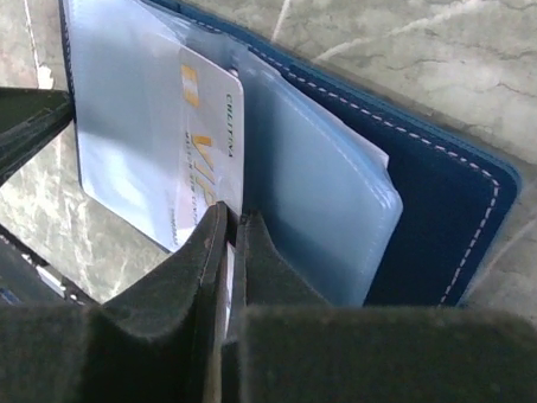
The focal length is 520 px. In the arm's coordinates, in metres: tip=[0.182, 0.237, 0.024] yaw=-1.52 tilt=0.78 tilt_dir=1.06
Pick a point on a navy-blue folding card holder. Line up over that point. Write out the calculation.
Navy-blue folding card holder: at (454, 181)
Going straight down, the gripper lands at: (271, 194)
Offset right in the image ≈ 0.054 m
Offset up in the image ≈ 0.027 m
Image right, in the arm's axes = (cos(yaw), sin(yaw)) = (cos(-1.52), sin(-1.52)) = (0.051, -0.999)
Image up, in the arm's axes = (-sin(yaw), cos(yaw)) = (0.999, 0.051)
Move = offset right × image right + offset up × image up = 0.054 × (0.051, -0.999) + 0.027 × (0.999, 0.051) = (0.030, -0.053) m
New position = tip + move = (0.182, 0.237) + (0.030, -0.053) = (0.212, 0.184) m
Distance to move = √(0.030² + (-0.053)²) = 0.061 m
Lined up before moving (within 0.02 m)? 0.061 ≥ 0.02, so no
